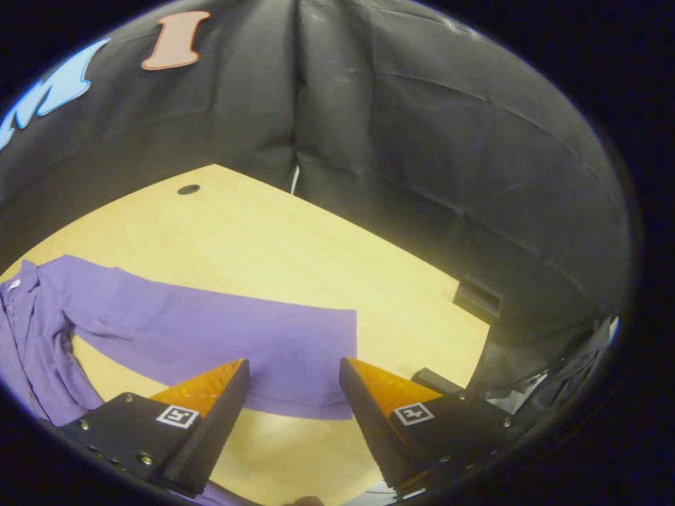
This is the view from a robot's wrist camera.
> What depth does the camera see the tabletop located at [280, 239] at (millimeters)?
~308 mm
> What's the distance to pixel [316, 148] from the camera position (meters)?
~0.591 m
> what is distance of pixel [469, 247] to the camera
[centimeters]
~51.4 cm
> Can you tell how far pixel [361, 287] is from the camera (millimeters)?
~264 mm
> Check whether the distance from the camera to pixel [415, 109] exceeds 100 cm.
no
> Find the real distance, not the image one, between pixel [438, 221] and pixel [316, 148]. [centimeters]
~40.7 cm
